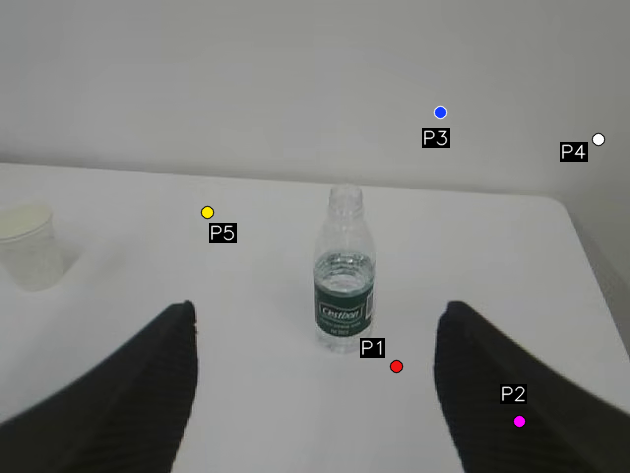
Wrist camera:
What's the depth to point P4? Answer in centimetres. 67 cm
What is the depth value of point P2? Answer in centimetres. 8 cm
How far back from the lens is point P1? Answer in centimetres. 48 cm
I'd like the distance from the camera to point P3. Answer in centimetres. 68 cm
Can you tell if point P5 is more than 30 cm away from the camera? yep
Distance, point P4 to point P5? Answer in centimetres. 56 cm
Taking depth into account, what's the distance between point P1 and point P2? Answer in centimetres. 42 cm
